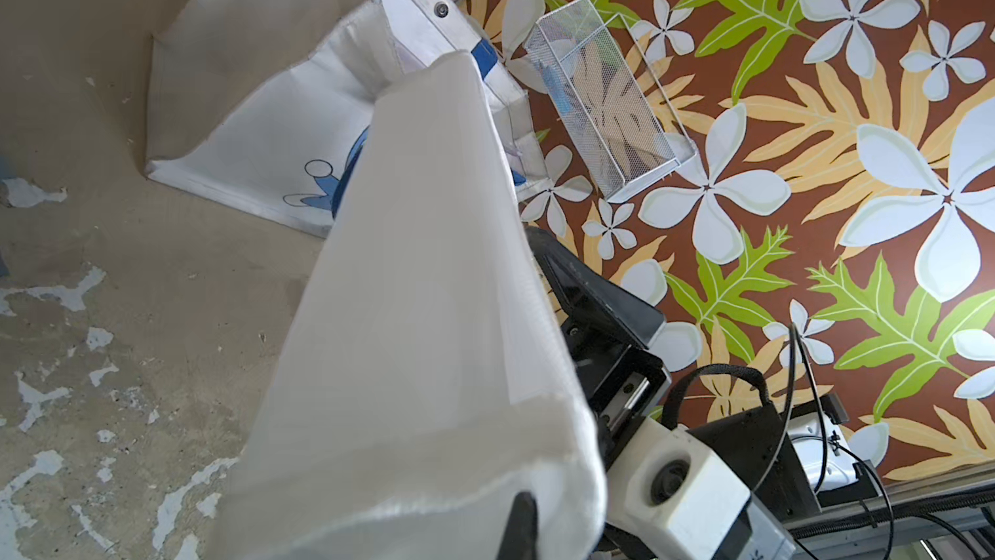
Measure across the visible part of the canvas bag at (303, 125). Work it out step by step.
Physical size ≈ 29.5 cm
Opposite edges: (210, 198), (456, 7)
Size in pixels = sqrt((456 - 210)^2 + (198 - 7)^2) = 311 px
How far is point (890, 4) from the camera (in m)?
0.614
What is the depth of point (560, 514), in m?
0.084
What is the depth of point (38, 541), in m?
0.232
